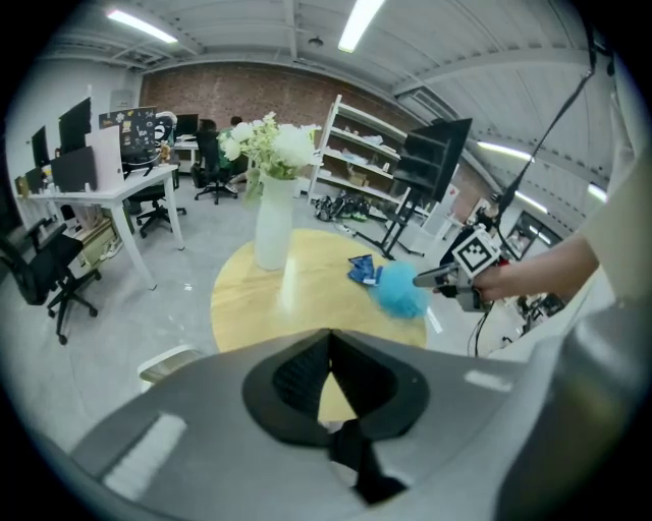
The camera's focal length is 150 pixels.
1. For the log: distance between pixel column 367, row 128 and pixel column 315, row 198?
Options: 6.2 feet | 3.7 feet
6.2 feet
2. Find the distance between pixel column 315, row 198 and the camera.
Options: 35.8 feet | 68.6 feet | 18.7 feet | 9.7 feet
9.7 feet
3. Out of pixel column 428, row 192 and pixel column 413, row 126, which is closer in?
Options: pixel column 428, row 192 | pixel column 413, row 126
pixel column 428, row 192
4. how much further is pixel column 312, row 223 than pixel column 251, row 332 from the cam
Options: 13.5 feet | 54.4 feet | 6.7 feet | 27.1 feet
6.7 feet
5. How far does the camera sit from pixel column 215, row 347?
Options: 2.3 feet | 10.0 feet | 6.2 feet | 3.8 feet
2.3 feet
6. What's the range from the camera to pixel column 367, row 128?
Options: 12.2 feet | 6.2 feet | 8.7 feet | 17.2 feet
8.7 feet
